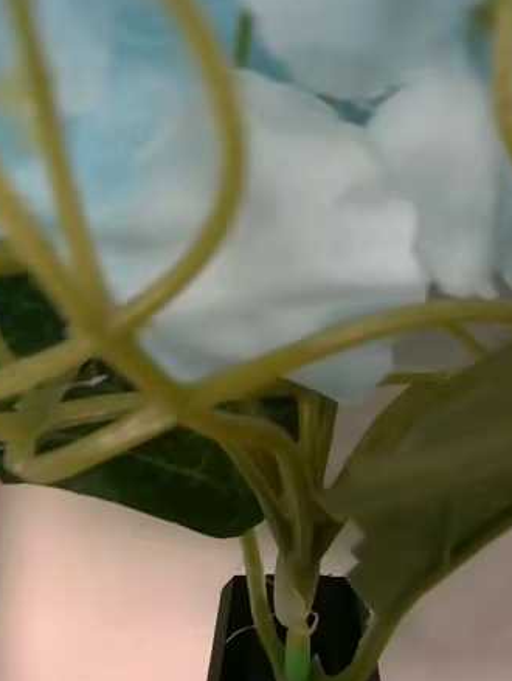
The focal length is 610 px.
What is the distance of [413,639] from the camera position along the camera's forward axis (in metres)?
0.120

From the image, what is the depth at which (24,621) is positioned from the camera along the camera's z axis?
0.448 feet

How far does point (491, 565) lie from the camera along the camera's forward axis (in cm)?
11.5

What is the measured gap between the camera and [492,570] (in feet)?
0.379

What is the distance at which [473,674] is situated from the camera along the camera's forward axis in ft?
0.384

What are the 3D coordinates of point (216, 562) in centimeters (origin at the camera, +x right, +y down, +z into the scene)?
(-0.8, 4.4, 12.7)

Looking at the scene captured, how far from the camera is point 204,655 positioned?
0.128 meters

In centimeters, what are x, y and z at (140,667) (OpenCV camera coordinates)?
(-2.3, 6.7, 13.1)

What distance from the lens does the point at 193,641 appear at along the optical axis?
0.422 feet

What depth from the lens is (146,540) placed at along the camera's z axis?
0.424 feet

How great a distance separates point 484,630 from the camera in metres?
0.116
